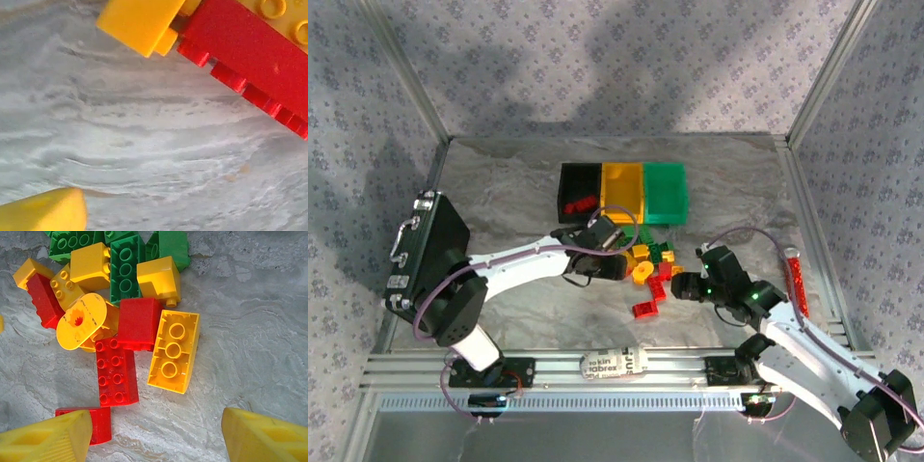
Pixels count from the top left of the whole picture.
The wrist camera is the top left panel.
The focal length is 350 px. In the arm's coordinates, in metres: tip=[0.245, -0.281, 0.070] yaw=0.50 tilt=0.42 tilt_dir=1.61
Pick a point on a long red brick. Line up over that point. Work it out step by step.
Long red brick: at (266, 62)
Where the gripper would land: (183, 149)
Offset right in the picture ≈ 0.024 m
Offset up in the picture ≈ 0.038 m
Picture right, in the arm's axes = (cos(yaw), sin(yaw)) = (cos(0.50), sin(0.50)) = (0.878, 0.479)
Picture up, in the arm's axes = (-sin(yaw), cos(yaw)) = (-0.479, 0.878)
Move = offset right · picture right + offset up · picture up = 0.024 · (0.878, 0.479) + 0.038 · (-0.479, 0.878) = (0.003, 0.045) m
Target = tip + move = (0.245, -0.281) + (0.003, 0.045) = (0.248, -0.236) m
Length of the move = √(0.003² + 0.045²) = 0.045 m
Lined up already (within 0.02 m)? 0.045 ≥ 0.02, so no
